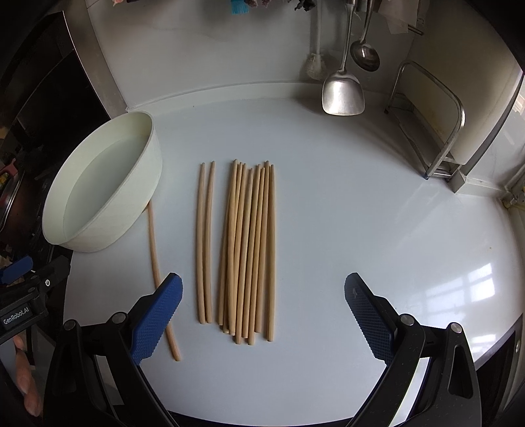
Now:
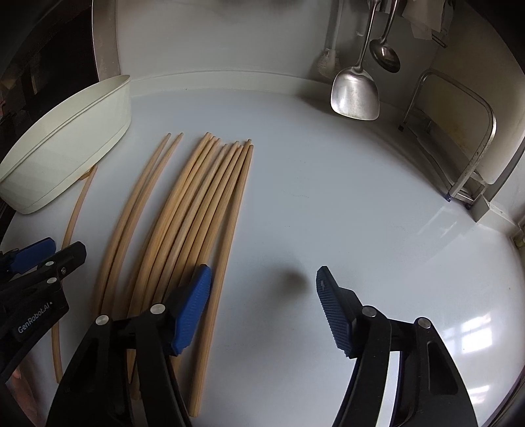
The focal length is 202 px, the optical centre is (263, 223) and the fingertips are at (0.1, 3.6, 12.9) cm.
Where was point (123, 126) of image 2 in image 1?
[160, 162]
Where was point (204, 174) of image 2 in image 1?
[245, 197]
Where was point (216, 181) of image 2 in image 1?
[255, 201]
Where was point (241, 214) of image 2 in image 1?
[276, 224]
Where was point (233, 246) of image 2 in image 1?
[276, 250]
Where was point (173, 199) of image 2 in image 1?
[231, 222]
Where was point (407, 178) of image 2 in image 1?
[389, 167]
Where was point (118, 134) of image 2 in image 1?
[159, 171]
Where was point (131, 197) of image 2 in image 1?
[197, 223]
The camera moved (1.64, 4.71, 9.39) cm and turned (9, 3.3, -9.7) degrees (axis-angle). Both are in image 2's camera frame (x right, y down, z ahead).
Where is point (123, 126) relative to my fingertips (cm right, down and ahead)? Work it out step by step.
Same point in image 1: (160, 162)
Lens distortion: too large to triangulate
Depth ≈ 19.8 cm
Right of the camera ≈ -18.7 cm
Down from the camera ≈ -12.9 cm
From the fingertips = (right, down, depth) - fingertips = (-18.7, -12.9, 19.8) - (0.1, 3.6, 12.9) = (-18.8, -16.5, 6.9) cm
Would closing now pinch that exact spot? no
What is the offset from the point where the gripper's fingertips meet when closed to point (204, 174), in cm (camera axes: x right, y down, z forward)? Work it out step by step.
Same point in image 1: (245, 197)
Lens distortion: small
With the camera's turn undone = (245, 197) rotated by (-9, -3.3, 9.7) degrees = (235, 225)
Parallax in y = 225 - 174 = 51 px
Pixels from centre = 225 - 223 = 2 px
Depth = (focal length * move down - pixels from centre * move ahead) / parallax = (202 * 4.71 - 2 * 9.39) / 51 = (951.42 - 18.78) / 51 = 932.64 / 51 = 18.3 cm
Right of the camera ≈ -5.6 cm
Down from the camera ≈ -4.7 cm
From the fingertips = (right, down, depth) - fingertips = (-5.6, -4.7, 18.3) - (0.1, 3.6, 12.9) = (-5.7, -8.3, 5.4) cm
Would closing now pinch that exact spot? no
